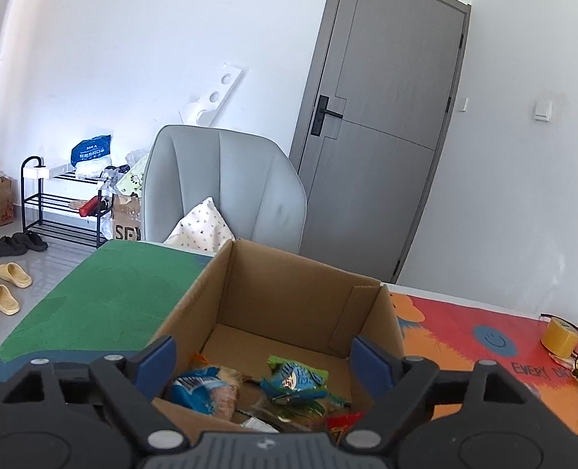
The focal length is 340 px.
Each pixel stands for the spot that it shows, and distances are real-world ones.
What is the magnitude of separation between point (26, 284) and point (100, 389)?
5.723 feet

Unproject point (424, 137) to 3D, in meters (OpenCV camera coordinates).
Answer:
(0.800, -0.581, 1.826)

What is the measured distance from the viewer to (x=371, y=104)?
1.757 metres

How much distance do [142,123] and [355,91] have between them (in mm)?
1205

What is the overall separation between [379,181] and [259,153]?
115.8cm

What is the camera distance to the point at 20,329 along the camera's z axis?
0.783 ft

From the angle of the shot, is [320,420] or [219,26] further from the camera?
[219,26]

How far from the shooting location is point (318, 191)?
1913 millimetres

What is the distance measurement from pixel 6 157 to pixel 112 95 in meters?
0.977

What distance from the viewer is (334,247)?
6.686 ft

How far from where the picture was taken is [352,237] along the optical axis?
202.1cm

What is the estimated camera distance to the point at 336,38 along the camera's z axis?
1.621 metres

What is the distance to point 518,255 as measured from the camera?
3.528 ft

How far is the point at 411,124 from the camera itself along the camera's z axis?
5.900ft

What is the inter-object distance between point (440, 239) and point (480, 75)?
3.086 feet

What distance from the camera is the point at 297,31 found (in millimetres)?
1600

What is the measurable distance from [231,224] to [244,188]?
105 mm

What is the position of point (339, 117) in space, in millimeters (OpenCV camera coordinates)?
(283, -648, 1774)

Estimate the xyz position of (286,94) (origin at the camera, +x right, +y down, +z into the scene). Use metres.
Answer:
(-0.004, -0.762, 1.721)

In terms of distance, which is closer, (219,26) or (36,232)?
(219,26)

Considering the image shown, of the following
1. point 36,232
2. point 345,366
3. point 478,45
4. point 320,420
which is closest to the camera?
point 320,420

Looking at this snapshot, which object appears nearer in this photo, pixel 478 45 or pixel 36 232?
pixel 478 45

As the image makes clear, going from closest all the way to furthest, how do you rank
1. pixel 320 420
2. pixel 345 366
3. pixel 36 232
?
pixel 320 420 < pixel 345 366 < pixel 36 232
